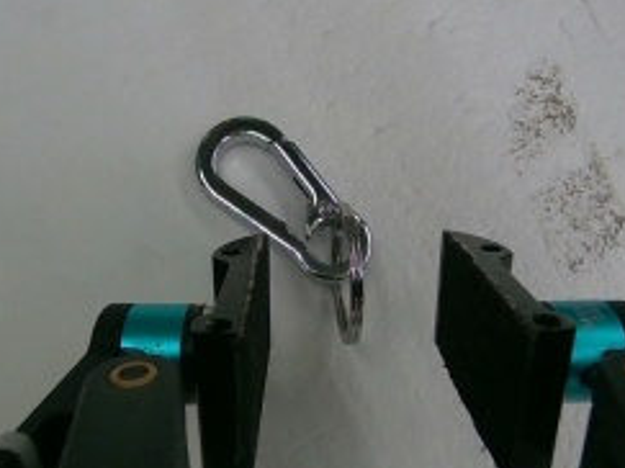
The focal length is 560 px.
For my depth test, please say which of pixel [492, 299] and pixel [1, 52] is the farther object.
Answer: Pixel [1, 52]
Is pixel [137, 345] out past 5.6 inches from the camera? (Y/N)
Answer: N
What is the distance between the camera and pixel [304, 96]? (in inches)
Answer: 5.7 inches
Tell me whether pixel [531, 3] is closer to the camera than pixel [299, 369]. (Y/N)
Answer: N
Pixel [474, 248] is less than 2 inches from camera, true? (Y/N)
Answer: N
